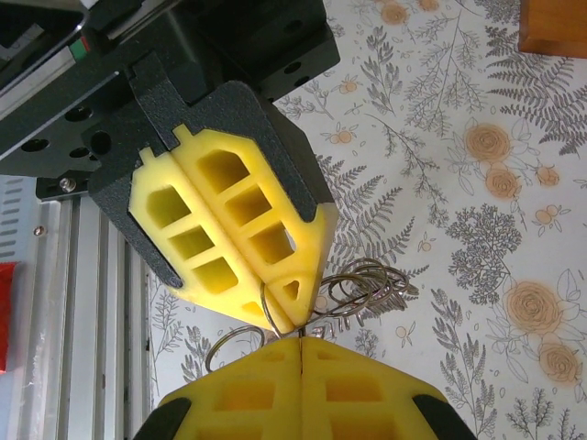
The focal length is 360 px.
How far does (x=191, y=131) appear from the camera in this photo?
86mm

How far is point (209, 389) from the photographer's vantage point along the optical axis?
66 millimetres

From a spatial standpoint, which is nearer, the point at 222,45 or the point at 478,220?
the point at 222,45

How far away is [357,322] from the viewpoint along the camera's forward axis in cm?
28.6

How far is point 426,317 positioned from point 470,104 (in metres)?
0.206

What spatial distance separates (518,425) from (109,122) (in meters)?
0.314

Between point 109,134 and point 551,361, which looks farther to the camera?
point 551,361

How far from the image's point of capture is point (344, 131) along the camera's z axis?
342mm

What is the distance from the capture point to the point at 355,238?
12.12 inches

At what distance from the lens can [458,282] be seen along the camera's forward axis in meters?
0.288

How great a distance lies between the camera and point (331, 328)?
0.938ft

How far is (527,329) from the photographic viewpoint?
0.273 meters

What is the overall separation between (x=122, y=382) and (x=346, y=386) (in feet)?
0.939

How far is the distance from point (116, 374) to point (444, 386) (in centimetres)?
25.8

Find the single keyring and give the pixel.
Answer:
(358,289)

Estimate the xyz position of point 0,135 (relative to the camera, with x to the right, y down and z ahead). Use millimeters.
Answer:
(-77, -22, 93)

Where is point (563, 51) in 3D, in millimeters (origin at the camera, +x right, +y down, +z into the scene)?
(259, -163, 343)

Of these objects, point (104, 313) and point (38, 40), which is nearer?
point (38, 40)
